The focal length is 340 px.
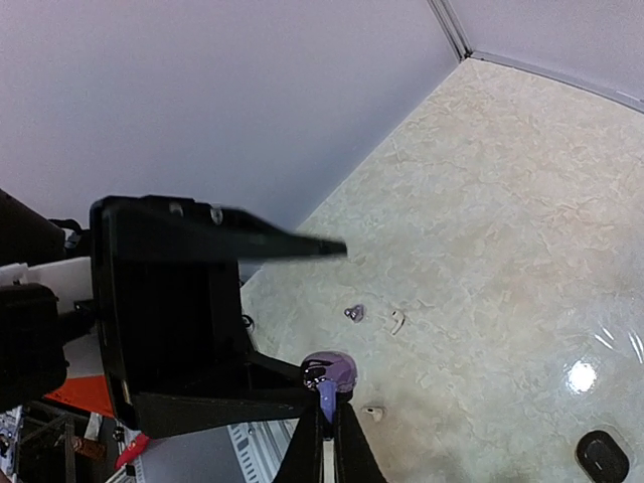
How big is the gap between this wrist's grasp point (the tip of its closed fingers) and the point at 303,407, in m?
0.008

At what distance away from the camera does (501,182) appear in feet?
1.454

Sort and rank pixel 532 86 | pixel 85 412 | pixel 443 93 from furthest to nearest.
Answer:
pixel 85 412
pixel 443 93
pixel 532 86

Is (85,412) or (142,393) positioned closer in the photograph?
(142,393)

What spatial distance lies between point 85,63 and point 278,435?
0.578 meters

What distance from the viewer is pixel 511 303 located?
0.360m

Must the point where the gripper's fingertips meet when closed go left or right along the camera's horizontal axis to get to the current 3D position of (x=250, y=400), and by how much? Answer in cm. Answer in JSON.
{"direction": "left", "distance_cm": 2.4}

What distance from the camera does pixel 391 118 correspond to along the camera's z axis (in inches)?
26.98

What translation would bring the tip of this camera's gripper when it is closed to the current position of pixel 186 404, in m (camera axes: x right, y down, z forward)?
(-0.048, 0.004, 0.009)

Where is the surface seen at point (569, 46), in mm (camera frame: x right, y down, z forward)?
(400, -315, 398)

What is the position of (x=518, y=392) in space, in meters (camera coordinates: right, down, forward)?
(0.211, 0.165, 0.305)

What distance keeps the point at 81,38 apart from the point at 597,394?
31.87 inches

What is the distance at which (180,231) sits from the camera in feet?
0.341

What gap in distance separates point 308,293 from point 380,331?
6.33 inches

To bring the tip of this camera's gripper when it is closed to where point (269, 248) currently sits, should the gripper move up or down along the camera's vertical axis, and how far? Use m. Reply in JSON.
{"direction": "up", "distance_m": 0.050}

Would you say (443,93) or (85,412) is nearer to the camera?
(443,93)

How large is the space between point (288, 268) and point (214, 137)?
0.271 metres

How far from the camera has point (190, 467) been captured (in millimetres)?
523

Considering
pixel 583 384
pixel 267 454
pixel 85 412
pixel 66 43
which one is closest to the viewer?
pixel 267 454

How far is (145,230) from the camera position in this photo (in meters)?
0.106

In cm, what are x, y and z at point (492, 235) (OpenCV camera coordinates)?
(22.3, -0.5, 41.7)

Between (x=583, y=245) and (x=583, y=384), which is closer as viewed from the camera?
(x=583, y=384)

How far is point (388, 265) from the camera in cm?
49.9

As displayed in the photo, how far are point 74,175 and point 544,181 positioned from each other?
73.5 centimetres

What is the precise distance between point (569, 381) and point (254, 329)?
0.509m

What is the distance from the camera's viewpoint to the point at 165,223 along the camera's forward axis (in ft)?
0.343

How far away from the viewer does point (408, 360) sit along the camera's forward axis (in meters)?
0.407
